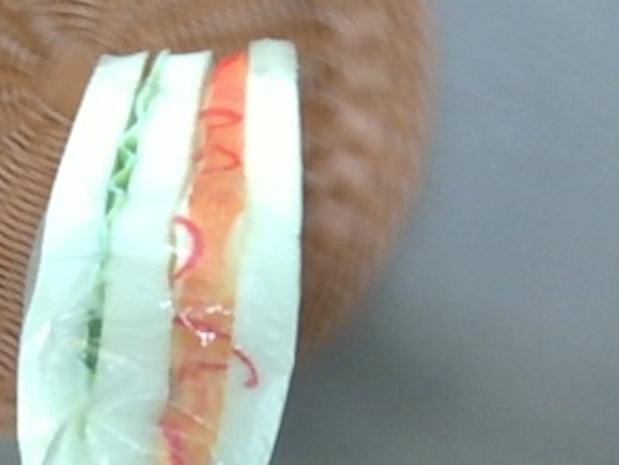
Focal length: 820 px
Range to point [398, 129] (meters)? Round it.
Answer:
It's roughly 0.29 m from the lens.
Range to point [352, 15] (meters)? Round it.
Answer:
It's roughly 0.32 m from the lens.
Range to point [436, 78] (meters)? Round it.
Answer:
It's roughly 0.35 m from the lens.
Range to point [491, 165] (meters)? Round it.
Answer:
It's roughly 0.35 m from the lens.
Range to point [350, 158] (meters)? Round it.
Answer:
It's roughly 0.32 m from the lens.
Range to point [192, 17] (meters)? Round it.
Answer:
It's roughly 0.34 m from the lens.
